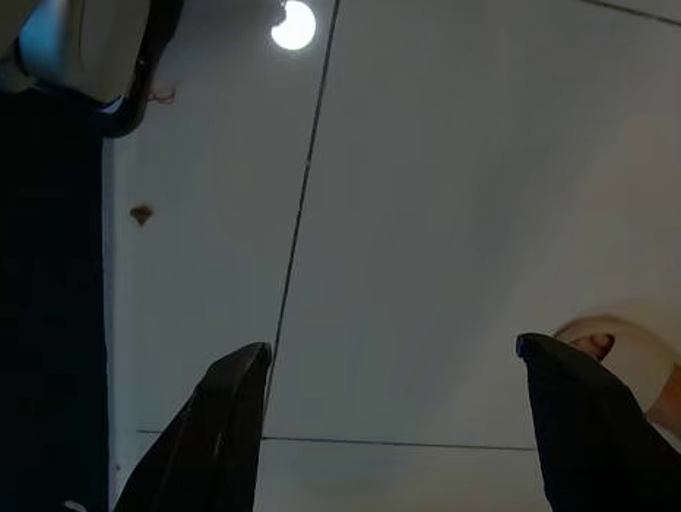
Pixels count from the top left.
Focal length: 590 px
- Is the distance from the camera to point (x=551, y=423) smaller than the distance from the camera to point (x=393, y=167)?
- Yes
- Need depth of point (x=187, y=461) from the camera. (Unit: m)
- About 0.074 m
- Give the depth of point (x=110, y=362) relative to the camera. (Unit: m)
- About 0.657 m
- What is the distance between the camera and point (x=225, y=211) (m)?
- About 0.616 m
